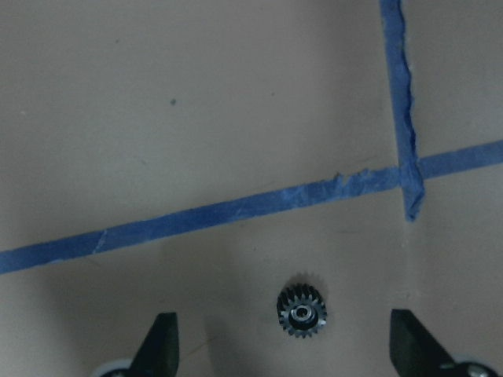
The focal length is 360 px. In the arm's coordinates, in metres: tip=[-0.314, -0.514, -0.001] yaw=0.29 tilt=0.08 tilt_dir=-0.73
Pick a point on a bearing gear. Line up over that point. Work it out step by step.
Bearing gear: at (301, 305)
Where the gripper would land: (280, 314)
Error right in the image ≈ 0.010 m
Error up in the image ≈ 0.004 m
Image right, in the arm's axes = (cos(yaw), sin(yaw)) = (cos(0.29), sin(0.29)) = (0.958, 0.286)
Image up, in the arm's axes = (-sin(yaw), cos(yaw)) = (-0.286, 0.958)
Move = error right · image right + error up · image up = 0.010 · (0.958, 0.286) + 0.004 · (-0.286, 0.958) = (0.008, 0.007) m
Goal = tip + move = (-0.314, -0.514) + (0.008, 0.007) = (-0.306, -0.507) m
Distance to move = √(0.008² + 0.007²) = 0.011 m
Already lined up (within 0.02 m)? 0.011 < 0.02, so yes
